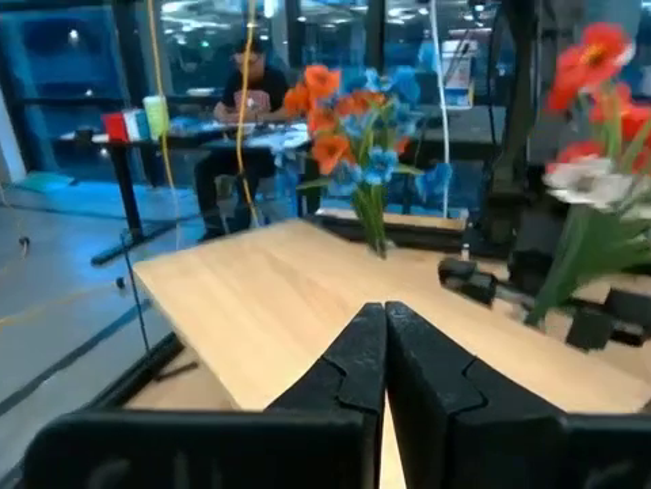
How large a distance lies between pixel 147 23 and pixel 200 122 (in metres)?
1.628

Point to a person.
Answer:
[250, 94]

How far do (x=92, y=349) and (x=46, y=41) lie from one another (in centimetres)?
315.0

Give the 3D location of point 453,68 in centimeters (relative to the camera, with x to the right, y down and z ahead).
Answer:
(41.1, -56.3, 140.1)

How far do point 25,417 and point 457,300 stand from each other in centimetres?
176.5

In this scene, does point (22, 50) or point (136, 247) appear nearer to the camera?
point (136, 247)

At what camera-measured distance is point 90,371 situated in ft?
5.803

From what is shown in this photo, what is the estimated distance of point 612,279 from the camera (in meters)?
0.679

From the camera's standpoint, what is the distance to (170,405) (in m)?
0.452

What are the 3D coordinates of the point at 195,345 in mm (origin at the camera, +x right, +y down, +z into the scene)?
(-91, 71, 309)

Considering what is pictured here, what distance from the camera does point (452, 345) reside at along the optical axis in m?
0.078

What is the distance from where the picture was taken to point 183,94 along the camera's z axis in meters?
3.697

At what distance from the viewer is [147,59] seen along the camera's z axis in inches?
142.68

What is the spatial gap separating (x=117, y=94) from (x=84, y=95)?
0.317 m

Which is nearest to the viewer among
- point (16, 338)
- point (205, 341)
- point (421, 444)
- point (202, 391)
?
point (421, 444)

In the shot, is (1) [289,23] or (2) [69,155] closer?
(1) [289,23]

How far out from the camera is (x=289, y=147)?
2003 millimetres

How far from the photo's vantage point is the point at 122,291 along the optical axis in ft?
7.788
